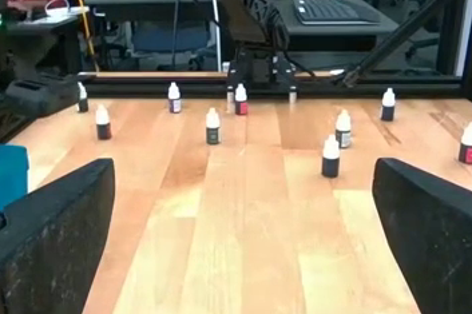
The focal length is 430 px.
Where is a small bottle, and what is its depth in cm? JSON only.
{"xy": [468, 150], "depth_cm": 51.1}
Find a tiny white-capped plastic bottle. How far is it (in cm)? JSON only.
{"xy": [174, 96], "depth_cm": 70.7}
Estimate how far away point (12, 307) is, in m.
0.063
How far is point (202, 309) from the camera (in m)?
0.314
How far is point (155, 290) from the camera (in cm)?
33.2
